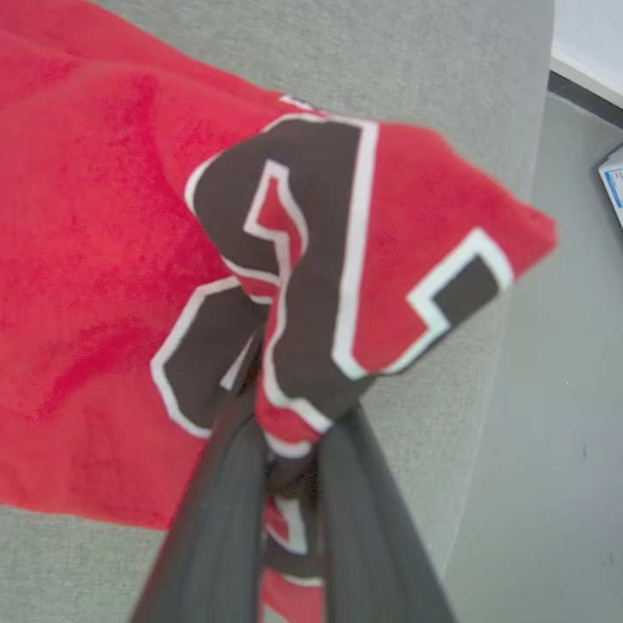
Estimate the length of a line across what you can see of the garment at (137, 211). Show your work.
Actual span ≈ 18.8 cm
Edge pixels: (74, 515), (172, 48)
Span in the image = sqrt((172 - 74)^2 + (515 - 48)^2) = 477 px
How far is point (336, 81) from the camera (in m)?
0.19
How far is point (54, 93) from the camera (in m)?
0.15
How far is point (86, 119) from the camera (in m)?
0.15
